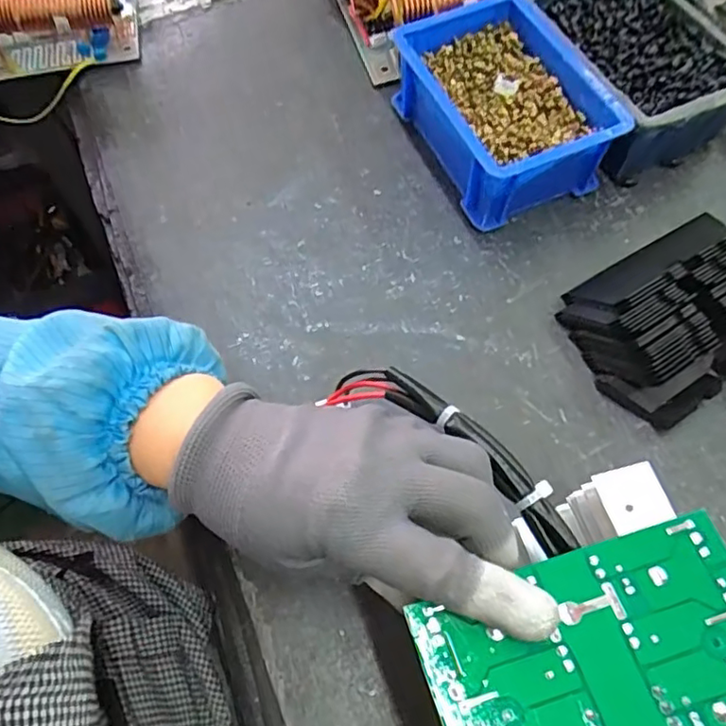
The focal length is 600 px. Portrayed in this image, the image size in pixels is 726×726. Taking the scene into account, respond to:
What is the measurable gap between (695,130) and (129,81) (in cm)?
41.3

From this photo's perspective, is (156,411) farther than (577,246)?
No

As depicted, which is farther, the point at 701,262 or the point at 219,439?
the point at 701,262

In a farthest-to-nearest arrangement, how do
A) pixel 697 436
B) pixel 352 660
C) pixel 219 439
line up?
1. pixel 697 436
2. pixel 352 660
3. pixel 219 439

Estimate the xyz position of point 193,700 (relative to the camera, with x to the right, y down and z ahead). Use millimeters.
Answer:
(-119, 237, 401)

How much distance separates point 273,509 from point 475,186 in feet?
0.873

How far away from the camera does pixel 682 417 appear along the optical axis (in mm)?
357

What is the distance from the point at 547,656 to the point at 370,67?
0.433m

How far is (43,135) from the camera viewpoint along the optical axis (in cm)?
72.3

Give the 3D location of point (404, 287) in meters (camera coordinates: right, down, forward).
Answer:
(0.025, -0.047, 0.396)

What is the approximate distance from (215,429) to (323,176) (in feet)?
0.821

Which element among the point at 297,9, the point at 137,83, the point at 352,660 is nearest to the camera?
the point at 352,660

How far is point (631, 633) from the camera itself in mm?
222

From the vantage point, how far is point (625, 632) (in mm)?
222

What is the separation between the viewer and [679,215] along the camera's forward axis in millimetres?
426

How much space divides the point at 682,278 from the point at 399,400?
19.7 cm

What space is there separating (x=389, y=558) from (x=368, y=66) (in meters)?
0.405

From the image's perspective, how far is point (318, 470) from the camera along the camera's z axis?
22.6 cm

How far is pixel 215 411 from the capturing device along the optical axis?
25.6 cm

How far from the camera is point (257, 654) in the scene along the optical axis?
0.953 feet

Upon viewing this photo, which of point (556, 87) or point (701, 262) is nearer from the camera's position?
point (701, 262)

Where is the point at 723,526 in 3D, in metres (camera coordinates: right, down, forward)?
(0.190, 0.088, 0.331)

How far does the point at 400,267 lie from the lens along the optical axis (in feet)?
1.326
